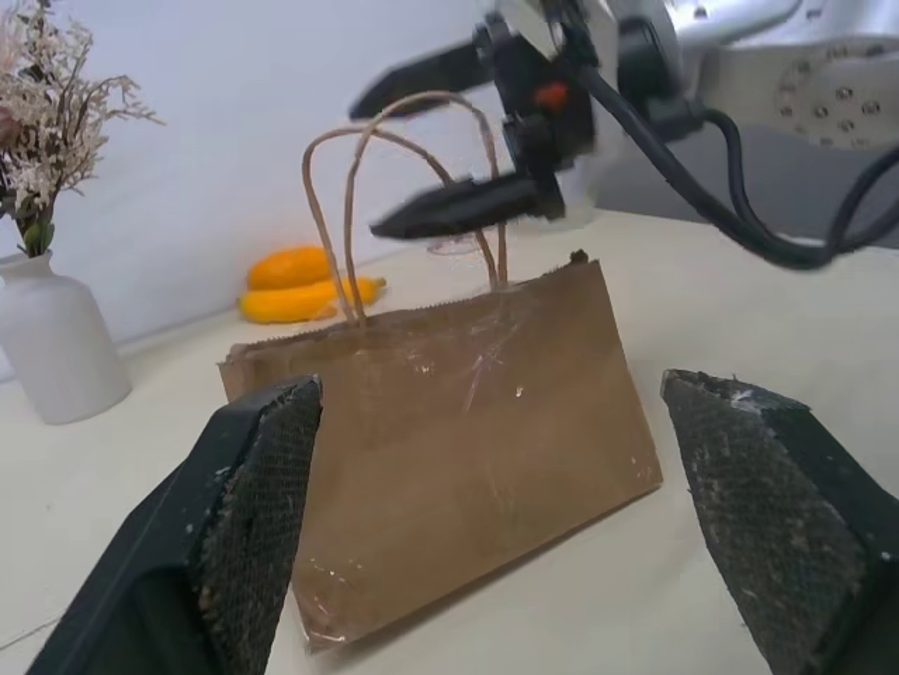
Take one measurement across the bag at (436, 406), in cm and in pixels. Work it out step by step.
Actual span ≈ 12.8 cm
Edge pixels: (407, 310), (488, 575)
Span in pixels = √((488 − 407)² + (575 − 310)²) = 277 px
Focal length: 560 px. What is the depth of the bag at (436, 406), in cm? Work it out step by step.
Distance from the camera = focal length × actual span / span in pixels = 560 × 12.8 / 277 = 25.9 cm
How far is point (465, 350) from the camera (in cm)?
26.0
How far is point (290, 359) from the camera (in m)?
0.224
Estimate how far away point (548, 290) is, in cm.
28.0
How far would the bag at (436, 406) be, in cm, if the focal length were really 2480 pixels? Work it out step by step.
Distance from the camera = focal length × actual span / span in pixels = 2480 × 12.8 / 277 = 114.6 cm
